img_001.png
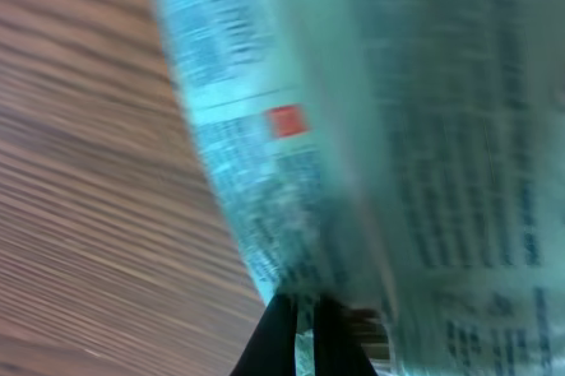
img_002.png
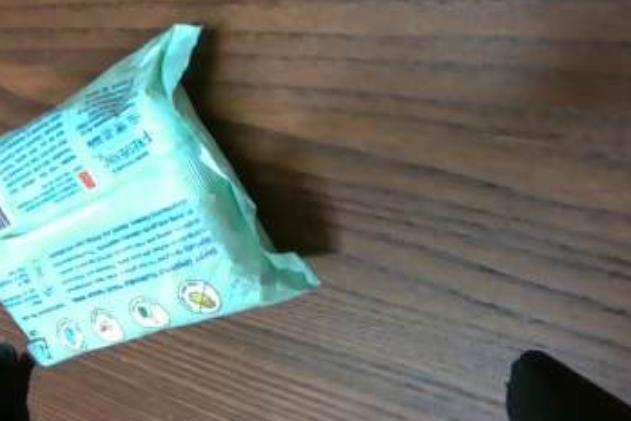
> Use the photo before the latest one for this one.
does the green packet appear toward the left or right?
right
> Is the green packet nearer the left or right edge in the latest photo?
left
